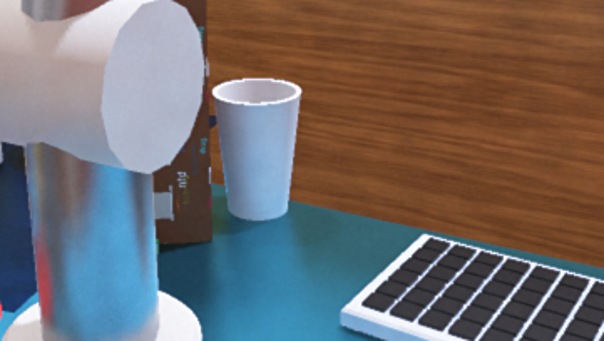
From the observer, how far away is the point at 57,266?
448mm

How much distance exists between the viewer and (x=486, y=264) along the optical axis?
2.054 ft

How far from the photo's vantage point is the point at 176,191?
663mm

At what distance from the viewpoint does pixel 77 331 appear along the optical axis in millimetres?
461
